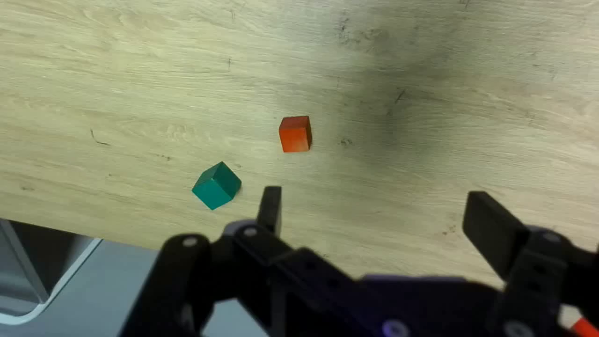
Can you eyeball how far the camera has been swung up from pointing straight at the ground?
36°

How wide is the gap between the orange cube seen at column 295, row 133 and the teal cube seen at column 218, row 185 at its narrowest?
11.8cm

